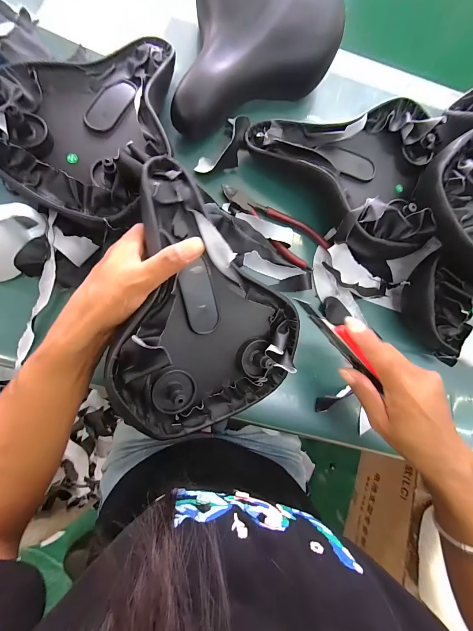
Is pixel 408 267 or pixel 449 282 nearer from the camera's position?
pixel 449 282

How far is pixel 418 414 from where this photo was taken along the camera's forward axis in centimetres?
21.8

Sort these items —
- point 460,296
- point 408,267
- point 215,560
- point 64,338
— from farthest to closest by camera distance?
point 408,267, point 460,296, point 64,338, point 215,560

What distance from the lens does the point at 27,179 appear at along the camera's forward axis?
26.9 cm

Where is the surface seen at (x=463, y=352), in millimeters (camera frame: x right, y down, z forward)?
(283, 46, 338)

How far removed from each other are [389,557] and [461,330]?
3.047ft

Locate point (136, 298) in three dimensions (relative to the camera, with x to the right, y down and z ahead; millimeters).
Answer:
(-77, -13, 210)

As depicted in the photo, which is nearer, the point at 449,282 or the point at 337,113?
the point at 449,282

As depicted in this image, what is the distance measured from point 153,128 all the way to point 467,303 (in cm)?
38.8

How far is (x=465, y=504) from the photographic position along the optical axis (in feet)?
0.736

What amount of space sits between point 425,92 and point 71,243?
0.531m

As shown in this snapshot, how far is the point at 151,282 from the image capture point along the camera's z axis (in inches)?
8.26

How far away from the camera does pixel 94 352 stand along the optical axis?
22.4 cm

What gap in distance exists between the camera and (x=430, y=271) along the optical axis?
30.9cm

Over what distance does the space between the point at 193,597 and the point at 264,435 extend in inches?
13.58

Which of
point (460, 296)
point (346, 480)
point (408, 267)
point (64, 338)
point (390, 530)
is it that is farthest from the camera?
point (346, 480)

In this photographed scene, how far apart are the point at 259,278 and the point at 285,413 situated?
0.204 metres

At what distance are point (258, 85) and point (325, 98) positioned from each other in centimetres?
11.9

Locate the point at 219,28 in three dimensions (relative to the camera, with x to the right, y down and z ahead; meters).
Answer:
(-0.020, -0.347, 0.328)

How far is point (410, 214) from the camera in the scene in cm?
29.8

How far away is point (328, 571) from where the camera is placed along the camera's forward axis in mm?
176

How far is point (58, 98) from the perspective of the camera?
27.9cm

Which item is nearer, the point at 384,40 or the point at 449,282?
the point at 449,282
